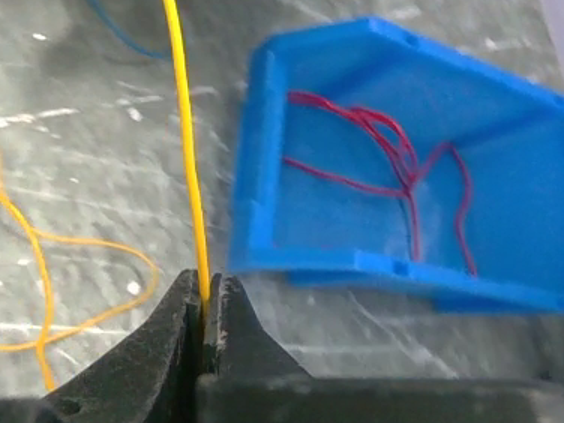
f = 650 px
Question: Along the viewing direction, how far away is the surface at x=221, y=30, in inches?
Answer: 18.2

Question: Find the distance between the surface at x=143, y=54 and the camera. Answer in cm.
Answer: 42.8

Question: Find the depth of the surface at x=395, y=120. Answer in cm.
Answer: 49.5

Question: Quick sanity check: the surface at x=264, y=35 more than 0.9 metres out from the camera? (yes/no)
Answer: No.

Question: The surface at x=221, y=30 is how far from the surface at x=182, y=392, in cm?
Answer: 41.6

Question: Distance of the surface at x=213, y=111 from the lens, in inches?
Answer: 17.7

